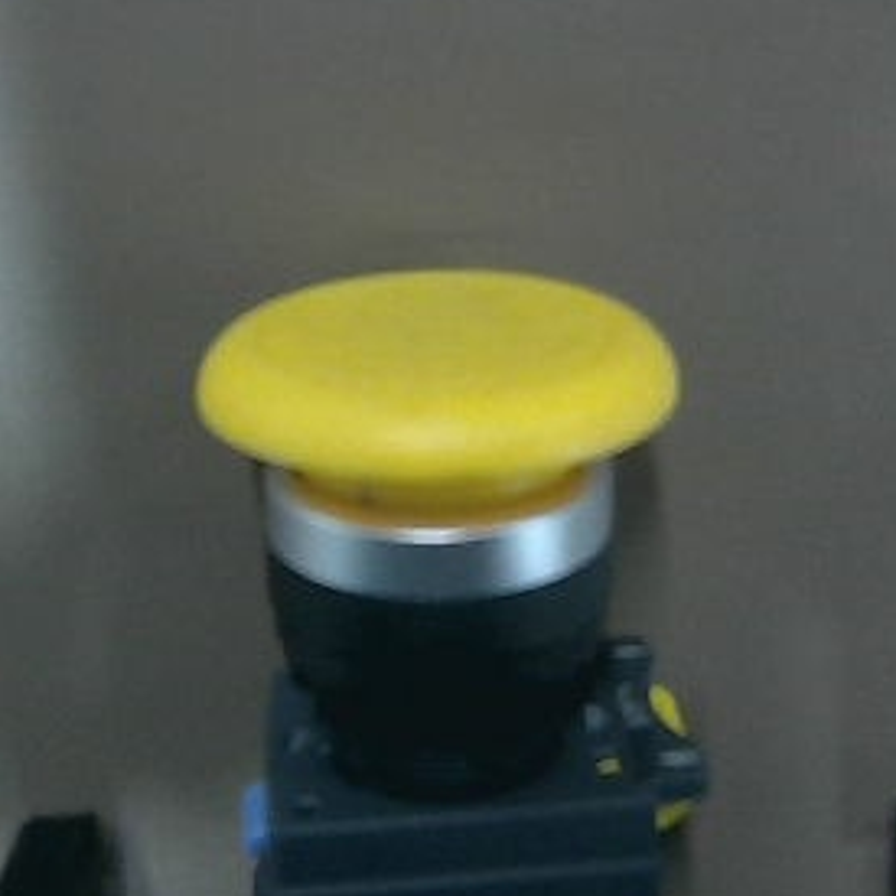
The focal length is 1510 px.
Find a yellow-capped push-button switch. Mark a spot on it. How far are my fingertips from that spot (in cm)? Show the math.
Where the fingertips would meet: pixel (486, 862), depth: about 16.0 cm
Yellow-capped push-button switch: pixel (408, 389), depth: about 12.2 cm
Ahead = object depth - fingertip depth = 12.2 - 16.0 = -3.8 cm
Right of the fingertips: about -0.9 cm
Down from the fingertips: about -5.2 cm
Distance = sqrt(ahead^2 + right^2 + down^2) = sqrt((-3.8)^2 + (-0.9)^2 + (-5.2)^2) = 6.5 cm
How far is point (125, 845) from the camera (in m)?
0.165
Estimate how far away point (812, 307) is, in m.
0.154
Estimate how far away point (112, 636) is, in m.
0.160
